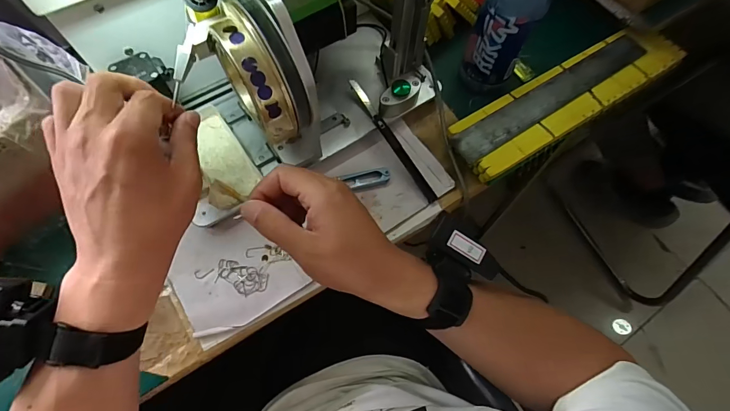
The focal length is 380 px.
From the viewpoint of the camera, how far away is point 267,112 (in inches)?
12.23

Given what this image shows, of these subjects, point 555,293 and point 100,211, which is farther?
point 555,293

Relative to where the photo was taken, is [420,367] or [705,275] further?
[705,275]

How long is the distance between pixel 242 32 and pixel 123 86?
10.1 cm

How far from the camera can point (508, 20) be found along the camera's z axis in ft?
1.355

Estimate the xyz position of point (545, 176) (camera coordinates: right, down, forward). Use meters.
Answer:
(0.505, -0.082, 1.055)

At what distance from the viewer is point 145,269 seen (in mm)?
270

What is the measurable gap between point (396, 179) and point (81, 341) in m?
0.328

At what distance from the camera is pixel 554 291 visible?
1076 millimetres

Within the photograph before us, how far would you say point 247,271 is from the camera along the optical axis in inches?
16.01

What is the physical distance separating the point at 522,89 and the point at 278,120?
12.52 inches

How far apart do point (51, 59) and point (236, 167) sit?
21.0 centimetres

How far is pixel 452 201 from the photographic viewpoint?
450mm

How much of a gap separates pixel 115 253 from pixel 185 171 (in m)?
0.077

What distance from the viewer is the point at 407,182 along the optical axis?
45.4cm

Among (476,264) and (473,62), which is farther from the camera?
(473,62)

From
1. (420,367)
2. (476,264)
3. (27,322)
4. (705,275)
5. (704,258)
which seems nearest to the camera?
(27,322)

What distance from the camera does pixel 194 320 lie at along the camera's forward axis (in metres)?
0.383

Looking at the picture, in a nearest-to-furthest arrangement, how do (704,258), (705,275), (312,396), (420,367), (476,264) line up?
(476,264) < (312,396) < (420,367) < (704,258) < (705,275)

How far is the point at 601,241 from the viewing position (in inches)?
41.24

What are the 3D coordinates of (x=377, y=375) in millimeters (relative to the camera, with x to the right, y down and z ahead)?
(16, 216, 480)

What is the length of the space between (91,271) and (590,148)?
111.4 cm

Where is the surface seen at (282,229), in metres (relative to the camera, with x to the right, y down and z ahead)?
(-0.066, 0.019, 0.300)
